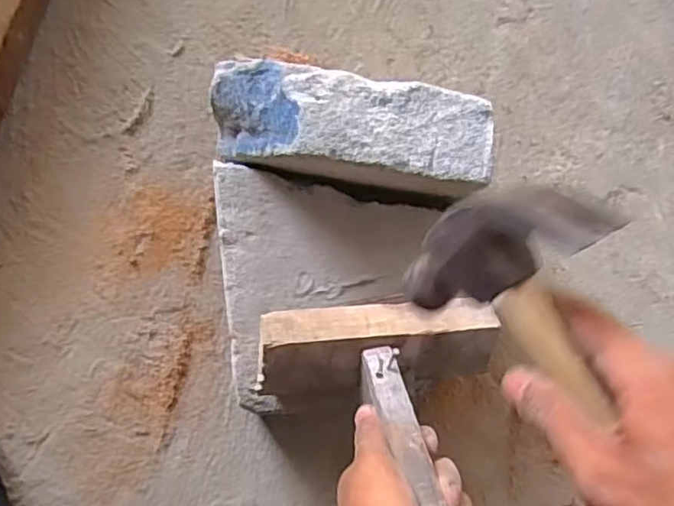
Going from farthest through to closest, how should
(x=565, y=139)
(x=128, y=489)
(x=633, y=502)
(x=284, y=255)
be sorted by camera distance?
(x=565, y=139) > (x=128, y=489) > (x=284, y=255) > (x=633, y=502)

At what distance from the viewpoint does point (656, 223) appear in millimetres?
573

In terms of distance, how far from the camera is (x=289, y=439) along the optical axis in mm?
524

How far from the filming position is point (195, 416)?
0.512 m

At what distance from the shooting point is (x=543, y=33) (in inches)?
21.75

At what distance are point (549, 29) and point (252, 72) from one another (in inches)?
11.65

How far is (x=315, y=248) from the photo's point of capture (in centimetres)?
45.9

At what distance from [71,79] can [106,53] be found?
0.035 m

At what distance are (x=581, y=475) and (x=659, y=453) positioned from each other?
0.100 feet

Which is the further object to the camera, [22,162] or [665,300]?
[665,300]

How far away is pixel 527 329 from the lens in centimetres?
28.4

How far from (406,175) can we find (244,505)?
1.030 ft

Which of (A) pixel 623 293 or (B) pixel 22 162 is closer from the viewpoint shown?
(B) pixel 22 162

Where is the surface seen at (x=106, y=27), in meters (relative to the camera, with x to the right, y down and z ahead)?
(-0.188, -0.184, 0.498)

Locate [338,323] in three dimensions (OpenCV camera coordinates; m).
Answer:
(0.001, 0.048, 0.417)

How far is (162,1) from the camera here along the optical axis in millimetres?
505

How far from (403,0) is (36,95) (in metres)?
0.318

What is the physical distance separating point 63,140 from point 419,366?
33.3 centimetres

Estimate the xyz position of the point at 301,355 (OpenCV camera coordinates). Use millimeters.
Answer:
(-24, 69, 410)

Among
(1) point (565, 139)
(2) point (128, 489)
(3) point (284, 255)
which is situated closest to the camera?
(3) point (284, 255)

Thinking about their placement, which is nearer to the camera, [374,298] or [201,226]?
[374,298]

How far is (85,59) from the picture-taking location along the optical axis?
0.496 m

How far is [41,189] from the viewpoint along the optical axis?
1.614 ft
